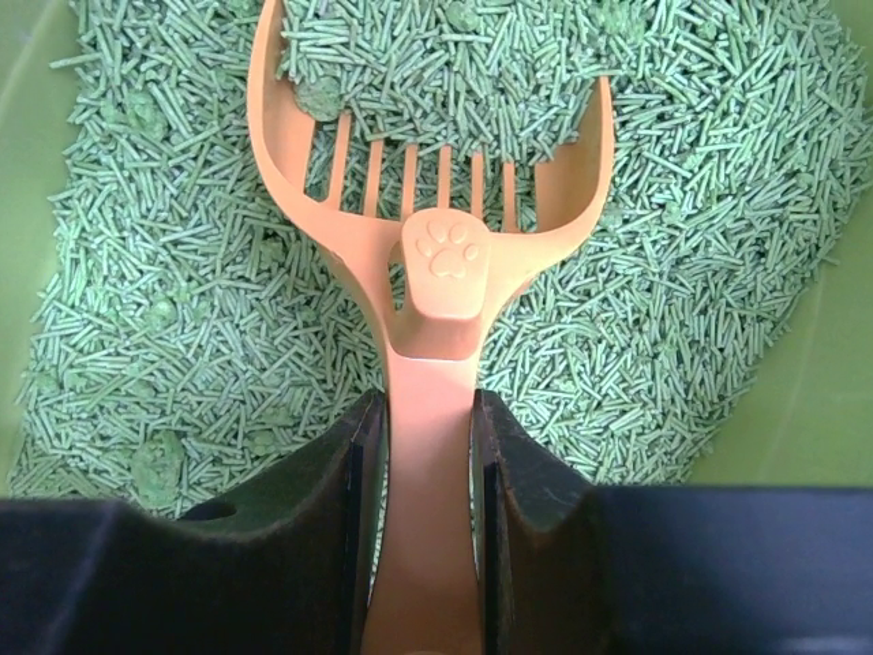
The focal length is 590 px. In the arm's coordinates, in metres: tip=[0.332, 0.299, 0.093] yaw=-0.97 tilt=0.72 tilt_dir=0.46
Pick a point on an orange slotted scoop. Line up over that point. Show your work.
Orange slotted scoop: pixel (472, 265)
Going straight down, the gripper lands at: (428, 403)
Error right in the image ≈ 0.007 m
Error up in the image ≈ 0.035 m
Image right, in the arm's axes = (cos(yaw), sin(yaw)) = (cos(-0.97), sin(-0.97)) = (0.565, -0.825)
Image up, in the arm's axes = (-sin(yaw), cos(yaw)) = (0.825, 0.565)
Move = error right × image right + error up × image up = 0.007 × (0.565, -0.825) + 0.035 × (0.825, 0.565) = (0.033, 0.014) m
Goal = tip + move = (0.332, 0.299) + (0.033, 0.014) = (0.365, 0.313) m
Distance to move = √(0.033² + 0.014²) = 0.036 m
Lined up before the move (within 0.02 m)? 0.036 ≥ 0.02, so no
